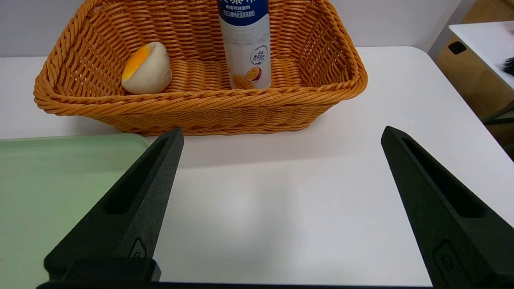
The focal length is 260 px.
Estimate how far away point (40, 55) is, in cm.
39.8
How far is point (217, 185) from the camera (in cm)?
27.9
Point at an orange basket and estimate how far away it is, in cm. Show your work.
Location: (200, 108)
Edges: (42, 67), (364, 67)
Size in pixels = 364 − 42 = 322 px
Real size ≈ 30.0 cm
Depth = focal length × real size ÷ size in pixels = 260 × 30.0 ÷ 322 = 24.2 cm
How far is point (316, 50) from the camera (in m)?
0.333
